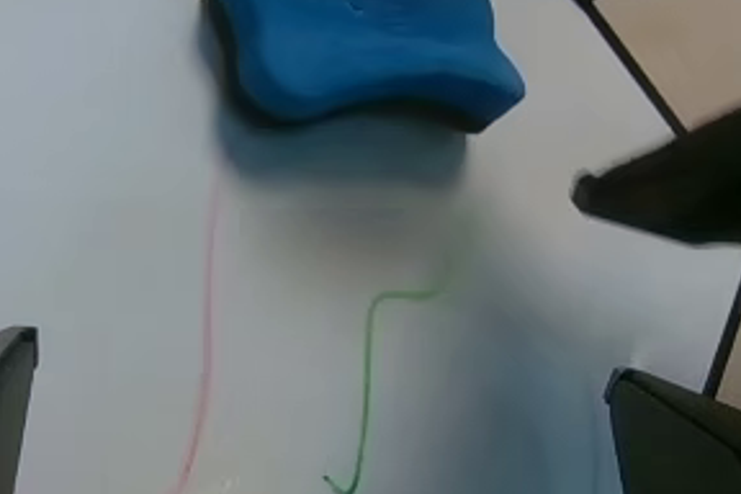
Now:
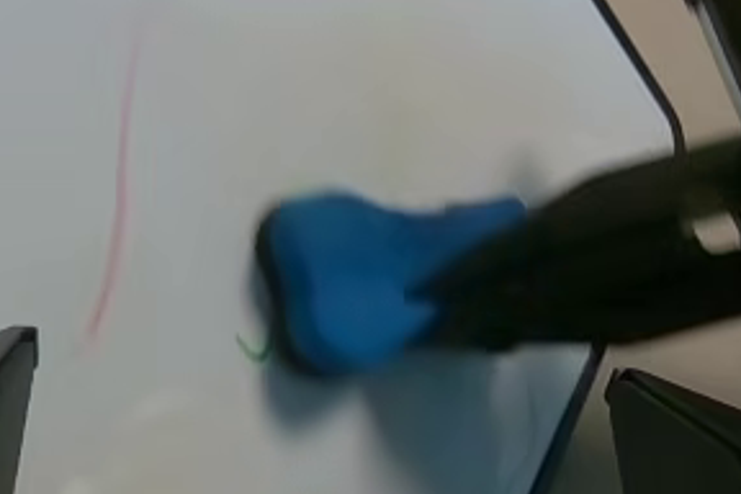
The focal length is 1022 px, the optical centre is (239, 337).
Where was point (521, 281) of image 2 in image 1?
moved
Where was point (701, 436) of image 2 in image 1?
on the gripper
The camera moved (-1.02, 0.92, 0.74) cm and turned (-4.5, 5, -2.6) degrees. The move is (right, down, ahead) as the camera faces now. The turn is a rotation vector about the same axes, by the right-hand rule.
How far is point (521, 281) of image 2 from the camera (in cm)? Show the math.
In image 1: it moved, so can't triangulate
Estimated depth ≈ 21.3 cm
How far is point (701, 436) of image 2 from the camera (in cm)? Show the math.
In image 1: it moves with the camera, so can't triangulate
Estimated depth ≈ 10.2 cm
